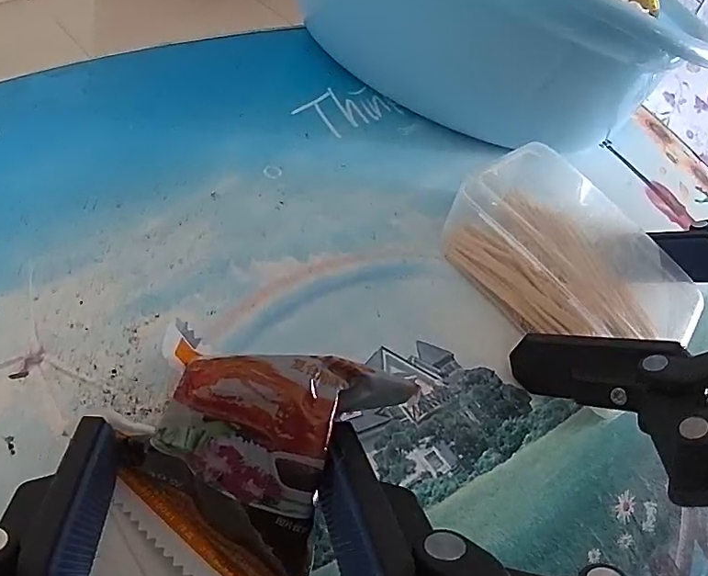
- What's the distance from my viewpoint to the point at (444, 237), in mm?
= 193
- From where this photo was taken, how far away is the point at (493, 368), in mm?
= 168
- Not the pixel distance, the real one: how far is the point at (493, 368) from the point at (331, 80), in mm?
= 153
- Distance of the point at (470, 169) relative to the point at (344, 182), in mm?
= 63
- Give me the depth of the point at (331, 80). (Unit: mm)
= 249
